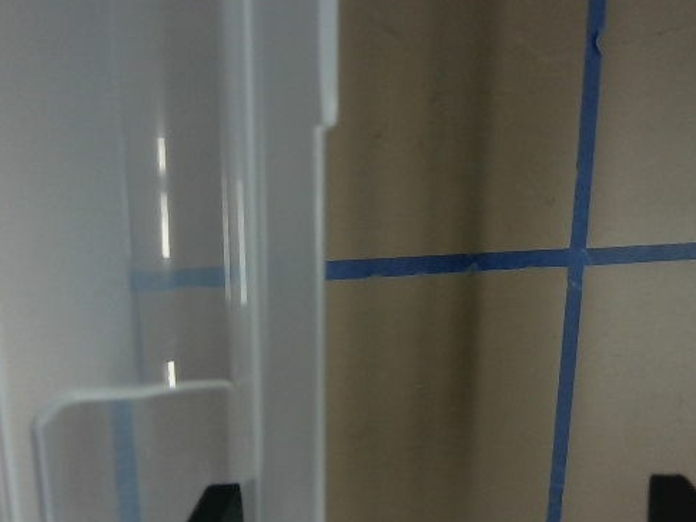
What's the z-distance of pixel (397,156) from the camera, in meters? 0.322
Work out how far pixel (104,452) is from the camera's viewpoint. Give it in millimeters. 328
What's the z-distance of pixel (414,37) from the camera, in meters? 0.310
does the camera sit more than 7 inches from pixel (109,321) Yes
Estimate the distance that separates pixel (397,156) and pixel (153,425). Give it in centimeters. 17.6
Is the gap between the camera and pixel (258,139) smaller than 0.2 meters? No
